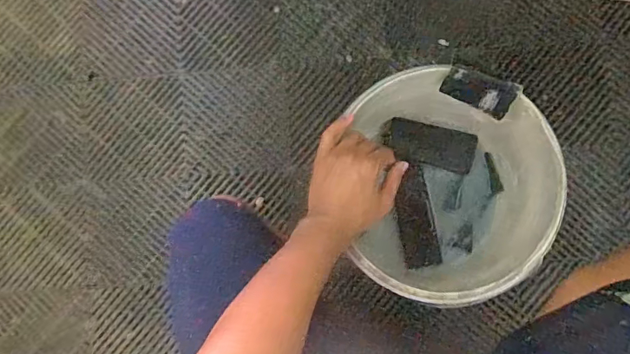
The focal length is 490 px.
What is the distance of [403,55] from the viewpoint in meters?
0.948

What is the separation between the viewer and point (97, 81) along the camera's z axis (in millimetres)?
985

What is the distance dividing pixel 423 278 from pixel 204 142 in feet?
1.570

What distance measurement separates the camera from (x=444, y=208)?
800 millimetres

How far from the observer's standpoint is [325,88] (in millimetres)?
954

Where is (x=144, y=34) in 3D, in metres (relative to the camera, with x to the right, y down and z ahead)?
(-0.341, -0.285, 0.983)

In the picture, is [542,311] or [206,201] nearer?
[542,311]

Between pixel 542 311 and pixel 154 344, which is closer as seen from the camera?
pixel 542 311

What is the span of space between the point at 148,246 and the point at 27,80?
432 millimetres

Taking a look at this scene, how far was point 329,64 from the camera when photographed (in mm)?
952

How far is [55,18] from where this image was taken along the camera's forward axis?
3.316 feet

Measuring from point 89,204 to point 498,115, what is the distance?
2.494ft

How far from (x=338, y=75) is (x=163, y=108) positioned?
1.145 ft

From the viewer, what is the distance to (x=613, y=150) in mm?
911

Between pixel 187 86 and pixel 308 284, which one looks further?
pixel 187 86

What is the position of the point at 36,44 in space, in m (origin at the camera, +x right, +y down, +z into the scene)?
(-0.578, -0.274, 1.019)

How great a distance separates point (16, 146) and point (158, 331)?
0.466 meters

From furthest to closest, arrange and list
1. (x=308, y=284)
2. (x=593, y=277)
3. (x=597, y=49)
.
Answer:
(x=597, y=49), (x=593, y=277), (x=308, y=284)

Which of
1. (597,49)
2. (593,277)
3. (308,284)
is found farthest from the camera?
(597,49)

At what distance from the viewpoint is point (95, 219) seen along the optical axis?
0.952 metres

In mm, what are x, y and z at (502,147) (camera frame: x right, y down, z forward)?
(291, -45, 766)

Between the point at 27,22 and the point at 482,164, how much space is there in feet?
3.118

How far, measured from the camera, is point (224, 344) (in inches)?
16.18
